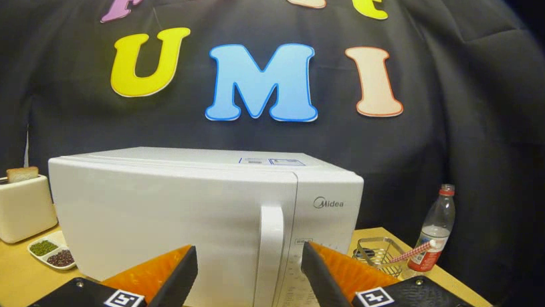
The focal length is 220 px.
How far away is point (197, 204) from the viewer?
0.19 m

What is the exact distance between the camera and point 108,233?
0.615ft

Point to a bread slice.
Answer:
[23, 174]

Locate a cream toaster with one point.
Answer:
(17,205)

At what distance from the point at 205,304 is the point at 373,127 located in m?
0.65

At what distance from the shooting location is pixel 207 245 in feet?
0.64

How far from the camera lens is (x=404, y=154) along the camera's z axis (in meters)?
0.61

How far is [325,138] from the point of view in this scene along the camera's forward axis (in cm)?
63.1

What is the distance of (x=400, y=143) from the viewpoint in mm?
609

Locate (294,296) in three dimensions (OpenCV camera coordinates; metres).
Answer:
(0.032, 0.199, 0.213)

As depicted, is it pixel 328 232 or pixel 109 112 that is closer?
pixel 328 232

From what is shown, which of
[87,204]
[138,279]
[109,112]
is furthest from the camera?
[109,112]

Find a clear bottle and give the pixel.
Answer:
(434, 229)

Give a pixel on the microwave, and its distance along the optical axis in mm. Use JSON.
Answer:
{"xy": [190, 220], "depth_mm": 192}

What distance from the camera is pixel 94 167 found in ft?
0.59

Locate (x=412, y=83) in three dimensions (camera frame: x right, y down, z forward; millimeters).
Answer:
(495, -280, 619)

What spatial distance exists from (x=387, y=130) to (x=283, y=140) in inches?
13.07

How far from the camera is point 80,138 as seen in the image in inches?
22.54

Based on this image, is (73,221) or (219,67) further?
(219,67)

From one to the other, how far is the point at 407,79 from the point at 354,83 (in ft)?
0.72

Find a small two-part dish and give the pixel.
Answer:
(51,253)

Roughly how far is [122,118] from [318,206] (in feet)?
2.33

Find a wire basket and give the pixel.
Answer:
(380, 251)
